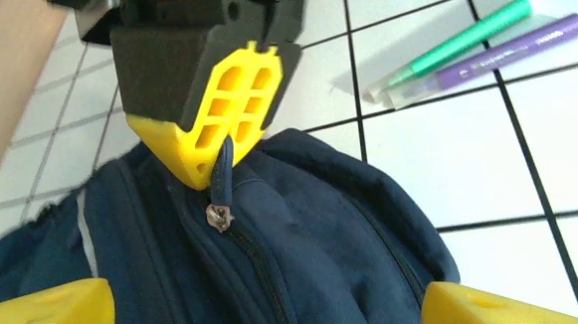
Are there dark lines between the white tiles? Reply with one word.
Yes

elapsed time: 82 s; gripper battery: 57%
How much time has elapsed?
82 seconds

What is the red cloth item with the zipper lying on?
The cloth item with the zipper is dark blue, not red, and it is lying on a white tiled surface.

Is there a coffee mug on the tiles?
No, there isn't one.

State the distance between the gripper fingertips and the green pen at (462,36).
28.1 cm

